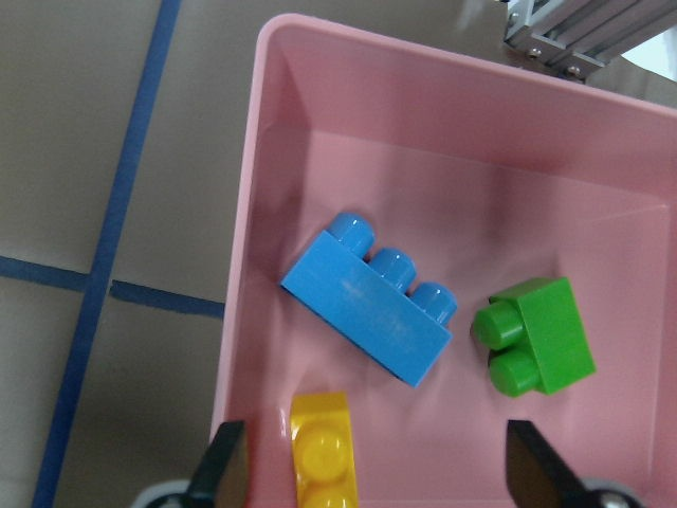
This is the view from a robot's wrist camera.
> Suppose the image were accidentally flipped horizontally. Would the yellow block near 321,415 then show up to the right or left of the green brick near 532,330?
Right.
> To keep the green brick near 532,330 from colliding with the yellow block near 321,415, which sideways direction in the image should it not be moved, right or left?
Left.
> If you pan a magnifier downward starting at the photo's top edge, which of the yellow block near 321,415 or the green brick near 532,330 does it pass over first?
The green brick.
